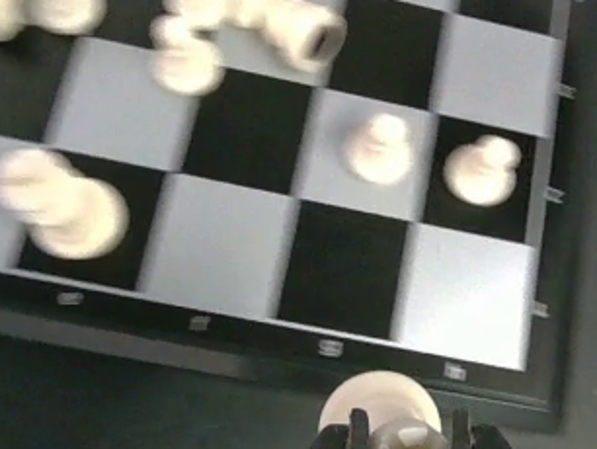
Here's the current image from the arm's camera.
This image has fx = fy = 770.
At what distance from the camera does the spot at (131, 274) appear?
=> Somewhere near 7.6 in.
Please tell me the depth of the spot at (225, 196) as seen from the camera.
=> Around 7.8 in.
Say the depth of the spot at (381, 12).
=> Roughly 8.4 in from the viewpoint.
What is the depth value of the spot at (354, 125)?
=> It's 8.0 in away.
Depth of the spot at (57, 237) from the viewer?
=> It's about 7.5 in away.
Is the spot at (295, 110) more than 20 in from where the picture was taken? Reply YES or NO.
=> NO
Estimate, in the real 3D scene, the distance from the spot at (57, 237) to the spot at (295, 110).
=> Around 2.6 in.
